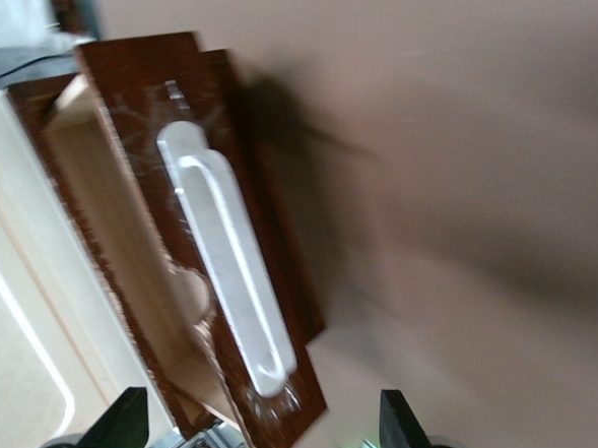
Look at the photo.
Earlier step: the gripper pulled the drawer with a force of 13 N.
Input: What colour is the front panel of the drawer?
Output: The drawer's front panel is dark reddish-brown.
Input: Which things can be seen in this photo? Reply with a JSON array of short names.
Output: ["open drawer", "drawer handle", "gripper fingers", "plain surface beside the drawer"]
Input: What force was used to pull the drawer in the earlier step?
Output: The drawer was pulled with a force of 13 N.
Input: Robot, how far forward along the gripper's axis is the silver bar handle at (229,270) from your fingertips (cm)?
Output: 10.6
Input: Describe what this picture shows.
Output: A tilted, slightly blurry view shows an open wooden drawer with a long, pale handle on its front, with two dark gripper fingers at the bottom edge.
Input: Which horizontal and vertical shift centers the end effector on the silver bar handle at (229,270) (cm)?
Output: 2.8 to the left and 2.1 up
